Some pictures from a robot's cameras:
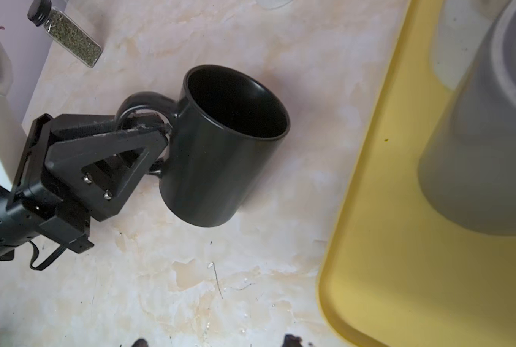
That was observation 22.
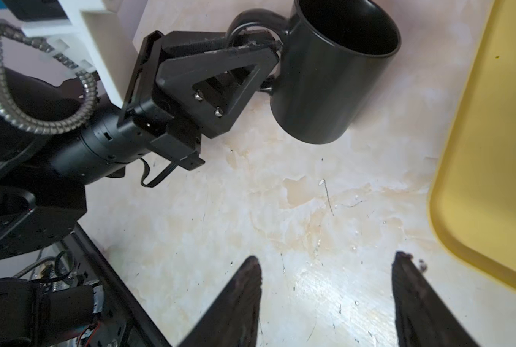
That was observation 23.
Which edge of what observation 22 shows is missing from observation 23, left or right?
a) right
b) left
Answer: a
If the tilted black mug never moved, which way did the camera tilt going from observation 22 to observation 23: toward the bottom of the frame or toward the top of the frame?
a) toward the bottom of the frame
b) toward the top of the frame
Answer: a
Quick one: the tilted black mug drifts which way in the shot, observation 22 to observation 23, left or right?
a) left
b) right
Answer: b
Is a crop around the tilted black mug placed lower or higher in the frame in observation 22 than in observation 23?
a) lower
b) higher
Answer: a
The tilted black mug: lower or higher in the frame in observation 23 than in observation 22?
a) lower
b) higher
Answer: b
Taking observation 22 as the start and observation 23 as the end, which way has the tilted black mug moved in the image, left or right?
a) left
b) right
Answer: b
